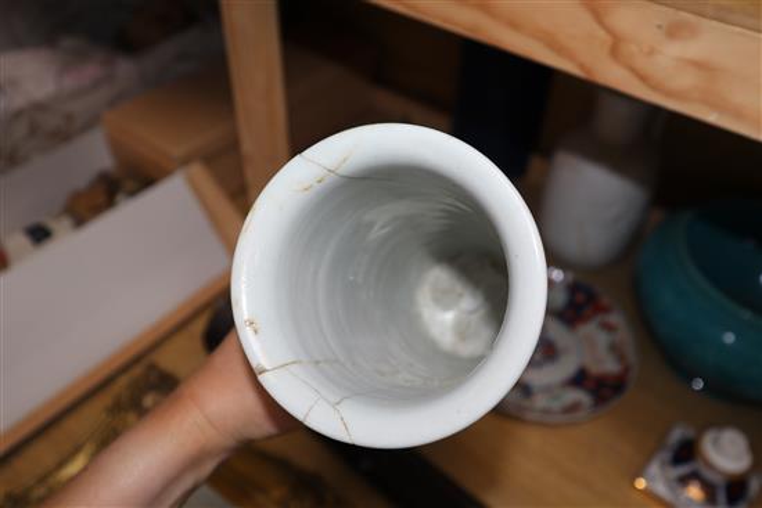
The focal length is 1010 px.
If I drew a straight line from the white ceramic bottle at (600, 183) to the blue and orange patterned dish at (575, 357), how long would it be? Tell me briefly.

~173 millimeters

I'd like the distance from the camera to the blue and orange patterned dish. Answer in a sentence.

It's 998 millimeters away.

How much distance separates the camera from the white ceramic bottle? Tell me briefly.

Roughly 991 millimeters.

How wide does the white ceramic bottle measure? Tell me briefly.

About 102 millimeters, judging by the image.

